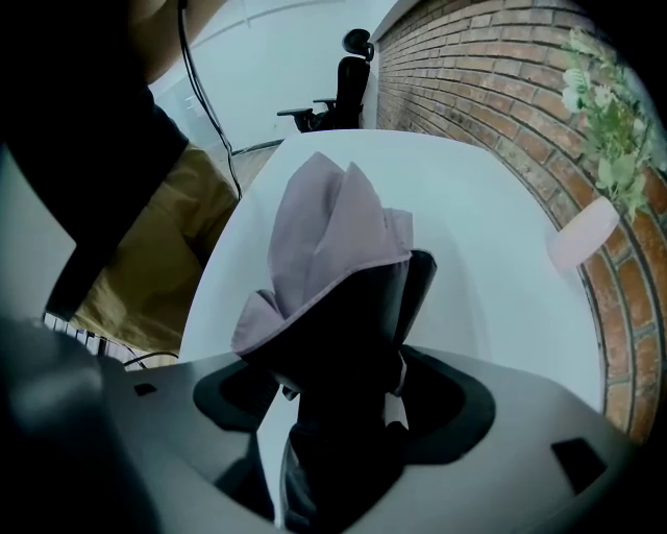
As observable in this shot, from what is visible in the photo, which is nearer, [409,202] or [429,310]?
[429,310]

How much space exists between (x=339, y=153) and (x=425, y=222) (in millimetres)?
218

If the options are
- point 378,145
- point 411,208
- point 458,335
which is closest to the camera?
point 458,335

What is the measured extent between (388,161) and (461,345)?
29.0 cm

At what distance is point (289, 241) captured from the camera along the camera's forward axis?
9.4cm

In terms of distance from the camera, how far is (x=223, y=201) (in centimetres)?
26.6

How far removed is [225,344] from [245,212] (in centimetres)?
16.9

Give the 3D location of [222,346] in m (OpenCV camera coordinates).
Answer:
(-0.098, 0.069, 0.109)

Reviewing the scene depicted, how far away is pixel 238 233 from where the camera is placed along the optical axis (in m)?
0.175

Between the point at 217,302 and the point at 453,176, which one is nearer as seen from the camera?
the point at 217,302

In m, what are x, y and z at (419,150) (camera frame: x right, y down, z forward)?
(0.179, -0.249, 0.267)

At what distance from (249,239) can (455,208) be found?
0.876ft

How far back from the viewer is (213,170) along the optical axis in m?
0.244

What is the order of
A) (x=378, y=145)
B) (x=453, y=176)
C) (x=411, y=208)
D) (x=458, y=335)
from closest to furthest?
1. (x=458, y=335)
2. (x=411, y=208)
3. (x=453, y=176)
4. (x=378, y=145)

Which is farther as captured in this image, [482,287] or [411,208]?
[411,208]

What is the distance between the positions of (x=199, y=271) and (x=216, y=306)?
0.624ft

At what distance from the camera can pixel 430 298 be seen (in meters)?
0.120

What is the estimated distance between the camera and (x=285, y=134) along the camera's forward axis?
1830mm

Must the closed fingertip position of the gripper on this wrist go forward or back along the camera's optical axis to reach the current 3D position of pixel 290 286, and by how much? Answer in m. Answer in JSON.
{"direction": "back", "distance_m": 0.018}

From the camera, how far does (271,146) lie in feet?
6.542

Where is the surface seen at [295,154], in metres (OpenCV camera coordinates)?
(-0.083, -0.230, 0.276)

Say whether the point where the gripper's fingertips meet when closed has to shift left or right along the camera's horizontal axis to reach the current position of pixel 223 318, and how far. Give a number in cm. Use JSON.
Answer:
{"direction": "left", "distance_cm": 9.6}

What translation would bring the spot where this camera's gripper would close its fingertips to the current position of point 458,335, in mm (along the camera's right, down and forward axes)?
(105, 2, -5)

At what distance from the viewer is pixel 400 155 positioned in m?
0.252

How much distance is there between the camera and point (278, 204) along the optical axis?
19.5 centimetres

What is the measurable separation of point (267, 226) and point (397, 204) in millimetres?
161

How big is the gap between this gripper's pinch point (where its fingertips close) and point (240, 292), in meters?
0.093
